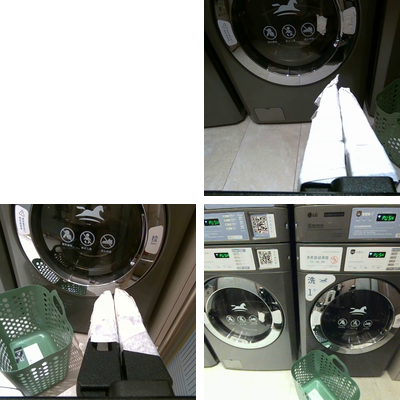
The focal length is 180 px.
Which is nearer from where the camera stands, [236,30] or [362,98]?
[236,30]

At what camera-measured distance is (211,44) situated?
83.7 cm

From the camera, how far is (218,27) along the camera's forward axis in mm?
710

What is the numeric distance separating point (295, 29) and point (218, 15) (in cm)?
27.8

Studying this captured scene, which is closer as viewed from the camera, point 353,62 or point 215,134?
point 353,62

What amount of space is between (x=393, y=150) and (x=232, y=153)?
0.828 m

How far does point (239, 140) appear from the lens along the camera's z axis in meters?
1.075

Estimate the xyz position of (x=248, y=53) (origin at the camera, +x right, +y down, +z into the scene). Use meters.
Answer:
(-0.223, -0.190, 0.786)

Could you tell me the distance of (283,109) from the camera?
1.016 m

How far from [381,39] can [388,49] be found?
53mm

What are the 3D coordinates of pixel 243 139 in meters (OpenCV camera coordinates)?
(-0.337, 0.244, 1.074)

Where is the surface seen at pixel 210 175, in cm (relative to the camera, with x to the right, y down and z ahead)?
(-45.8, 38.9, 94.2)

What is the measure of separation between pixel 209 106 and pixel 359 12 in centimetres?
90.2

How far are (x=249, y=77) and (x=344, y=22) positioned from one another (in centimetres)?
49.7

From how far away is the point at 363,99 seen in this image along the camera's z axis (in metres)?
0.973

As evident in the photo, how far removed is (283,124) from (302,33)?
584mm

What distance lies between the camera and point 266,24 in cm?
70.9

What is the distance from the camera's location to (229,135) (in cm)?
111.4

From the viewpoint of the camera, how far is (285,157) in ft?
3.097

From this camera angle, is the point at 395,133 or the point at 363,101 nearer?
the point at 395,133

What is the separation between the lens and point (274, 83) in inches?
34.91
